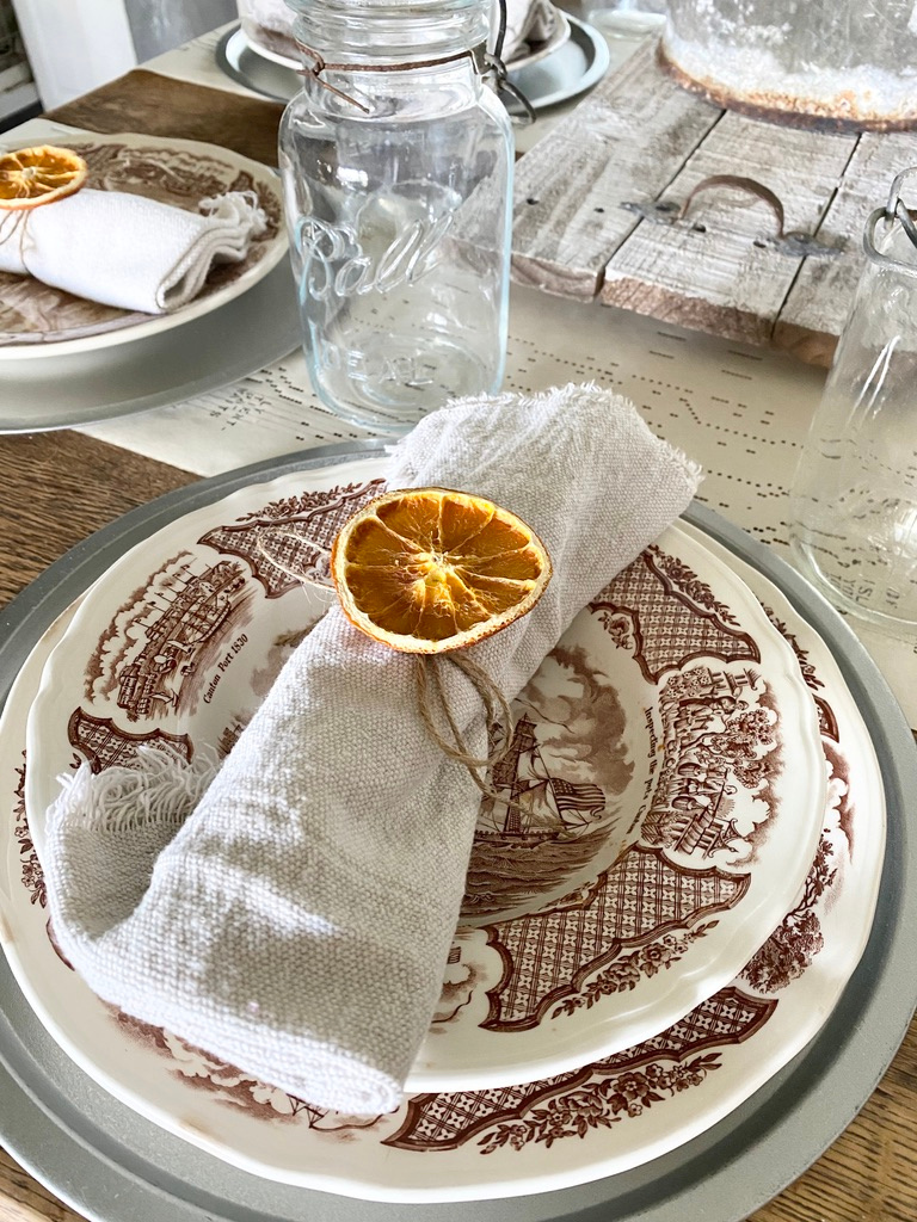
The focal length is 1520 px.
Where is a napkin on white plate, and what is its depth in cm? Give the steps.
Pixel: (346, 791)
Edges: (170, 1030), (625, 400)
Span in pixels = √((625 - 170)² + (1030 - 400)²) = 777 px
True span ≈ 19.9 cm
Depth = focal length · true span / span in pixels = 1520 · 19.9 / 777 = 38.9 cm
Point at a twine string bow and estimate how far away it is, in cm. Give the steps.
Pixel: (434, 687)
Edges: (276, 530), (516, 804)
Span in pixels = √((516 - 276)² + (804 - 530)²) = 364 px
True span ≈ 10.2 cm
Depth = focal length · true span / span in pixels = 1520 · 10.2 / 364 = 42.6 cm
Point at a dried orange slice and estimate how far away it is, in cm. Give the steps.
Pixel: (437, 568)
Edges: (332, 571), (549, 568)
Span in pixels = √((549 - 332)² + (571 - 568)²) = 217 px
True span ≈ 6.3 cm
Depth = focal length · true span / span in pixels = 1520 · 6.3 / 217 = 44.1 cm
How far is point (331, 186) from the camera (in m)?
0.586
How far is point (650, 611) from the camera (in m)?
0.490
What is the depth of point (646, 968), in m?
0.383
